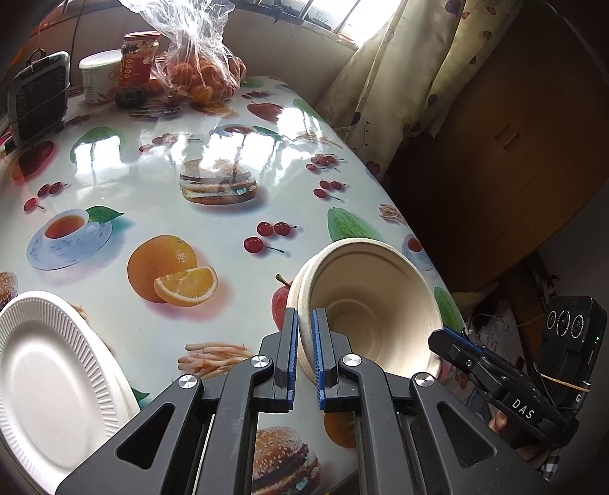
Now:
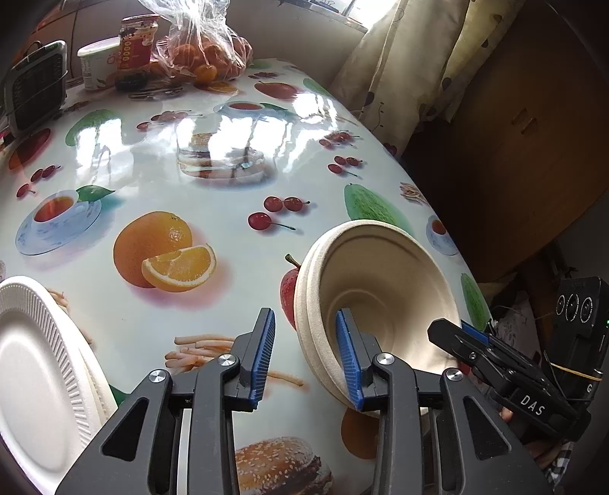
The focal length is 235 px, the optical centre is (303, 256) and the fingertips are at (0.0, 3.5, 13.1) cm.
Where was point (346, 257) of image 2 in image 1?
[337, 271]
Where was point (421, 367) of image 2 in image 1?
[398, 371]
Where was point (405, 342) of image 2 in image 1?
[390, 347]
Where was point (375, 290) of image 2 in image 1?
[364, 300]
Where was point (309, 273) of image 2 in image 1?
[301, 288]
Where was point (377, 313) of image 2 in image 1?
[365, 321]
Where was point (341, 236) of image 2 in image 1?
[332, 253]
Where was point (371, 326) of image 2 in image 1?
[359, 332]
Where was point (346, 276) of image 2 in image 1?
[337, 288]
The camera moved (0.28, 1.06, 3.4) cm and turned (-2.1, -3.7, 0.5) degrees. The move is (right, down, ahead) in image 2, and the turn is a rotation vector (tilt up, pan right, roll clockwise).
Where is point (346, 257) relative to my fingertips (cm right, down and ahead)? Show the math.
In image 1: (337, 271)
Lens distortion: too large to triangulate
Depth by eye ≈ 15.8 cm
Right of the camera = (x - centre x) × depth / focal length = (346 - 303) × 15.8 / 235 = 2.9 cm
Down from the camera = (y - centre y) × depth / focal length = (257 - 256) × 15.8 / 235 = 0.1 cm
From the fingertips = (right, down, depth) - fingertips = (2.9, 0.1, 15.8) - (0.0, 3.5, 13.1) = (2.9, -3.4, 2.7) cm
Between the fingers? no
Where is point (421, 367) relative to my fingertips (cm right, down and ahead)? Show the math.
In image 1: (398, 371)
Lens distortion: too large to triangulate
Depth by eye ≈ 14.1 cm
Right of the camera ≈ 8.6 cm
Down from the camera ≈ 8.1 cm
From the fingertips = (right, down, depth) - fingertips = (8.6, 8.1, 14.1) - (0.0, 3.5, 13.1) = (8.6, 4.6, 1.0) cm
Between the fingers? no
